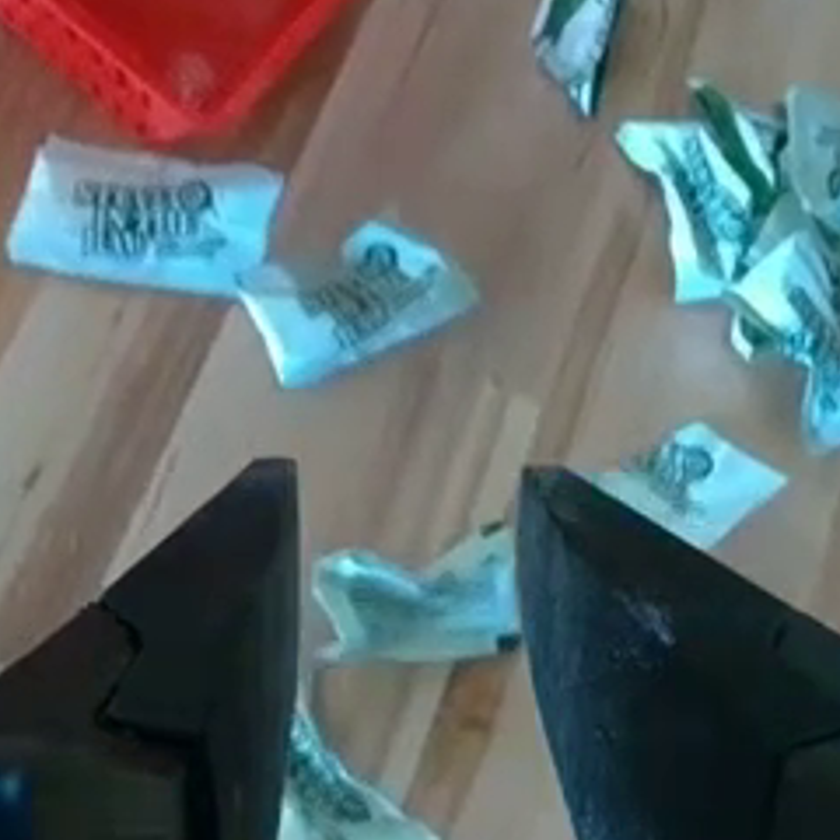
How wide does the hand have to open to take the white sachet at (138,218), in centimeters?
That'd be about 3.3 cm.
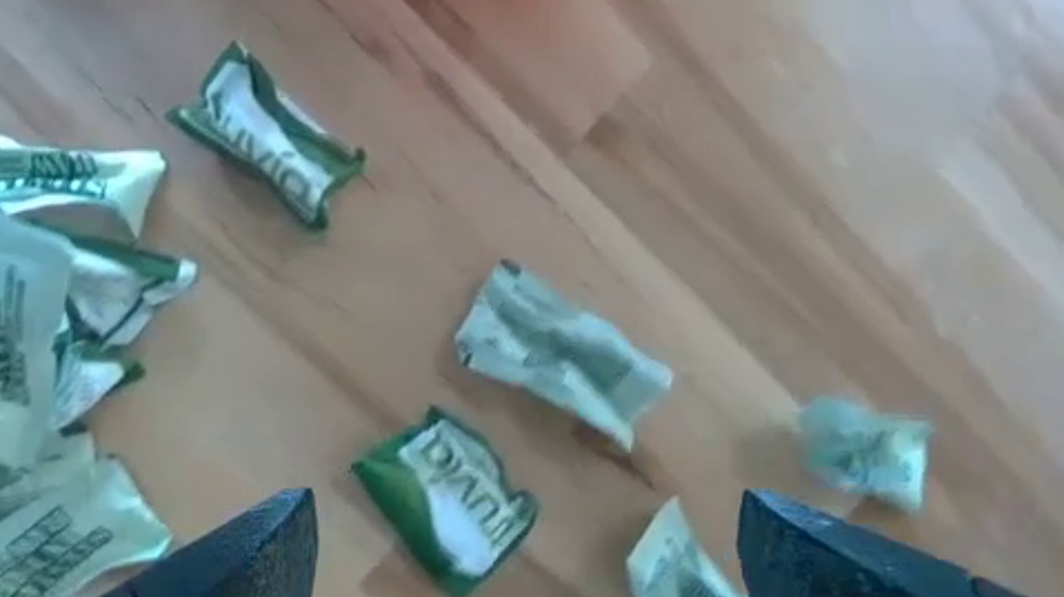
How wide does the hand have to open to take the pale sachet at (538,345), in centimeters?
That'd be about 2.8 cm.
